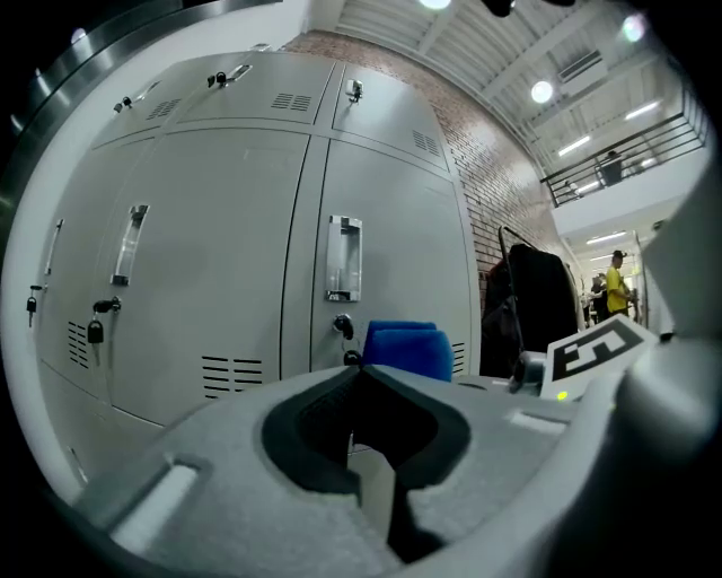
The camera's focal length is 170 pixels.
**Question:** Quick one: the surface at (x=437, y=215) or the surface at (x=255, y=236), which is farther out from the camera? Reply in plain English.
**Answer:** My answer is the surface at (x=437, y=215).

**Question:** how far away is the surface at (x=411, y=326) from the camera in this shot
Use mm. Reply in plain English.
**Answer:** I'd say 150 mm.

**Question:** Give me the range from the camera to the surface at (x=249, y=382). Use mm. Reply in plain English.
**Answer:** About 150 mm from the camera.

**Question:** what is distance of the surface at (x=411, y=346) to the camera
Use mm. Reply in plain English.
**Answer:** Maybe 134 mm.

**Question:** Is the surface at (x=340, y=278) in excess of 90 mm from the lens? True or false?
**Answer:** true

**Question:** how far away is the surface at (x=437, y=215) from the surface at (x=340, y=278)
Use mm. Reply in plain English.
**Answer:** Best guess: 210 mm.

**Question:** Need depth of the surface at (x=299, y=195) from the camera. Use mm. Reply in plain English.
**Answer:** About 197 mm from the camera.

